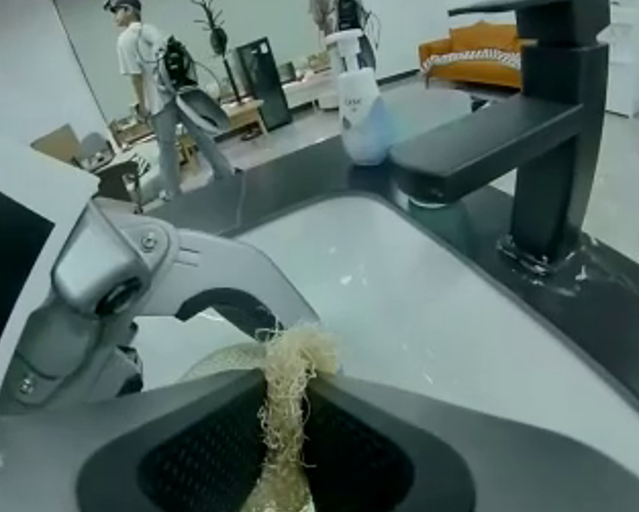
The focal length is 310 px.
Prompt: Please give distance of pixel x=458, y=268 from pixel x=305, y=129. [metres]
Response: 3.238 metres

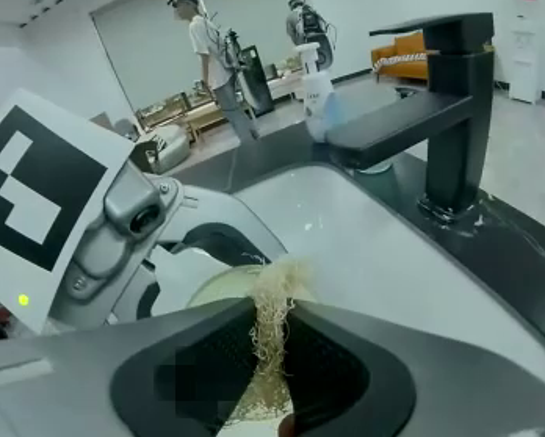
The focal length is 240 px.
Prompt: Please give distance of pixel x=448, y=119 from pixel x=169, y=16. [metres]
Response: 4.430 metres

